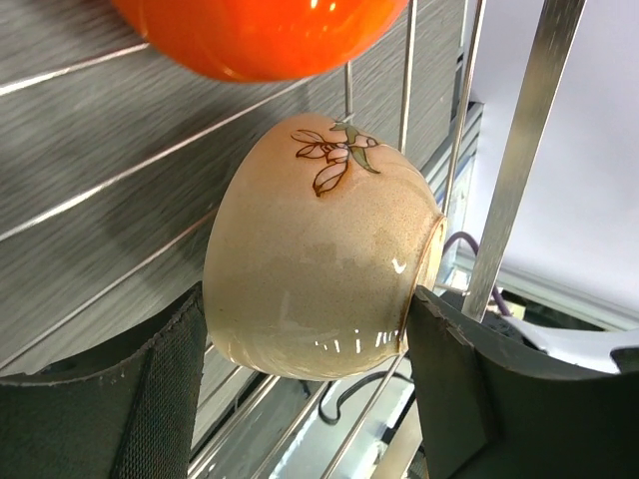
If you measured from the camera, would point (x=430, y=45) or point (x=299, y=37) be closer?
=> point (x=299, y=37)
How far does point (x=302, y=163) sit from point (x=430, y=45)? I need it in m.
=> 0.244
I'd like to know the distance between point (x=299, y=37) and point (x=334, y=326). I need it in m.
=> 0.084
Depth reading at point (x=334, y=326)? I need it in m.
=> 0.127
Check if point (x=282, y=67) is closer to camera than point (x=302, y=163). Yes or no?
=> yes
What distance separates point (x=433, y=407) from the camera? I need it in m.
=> 0.112
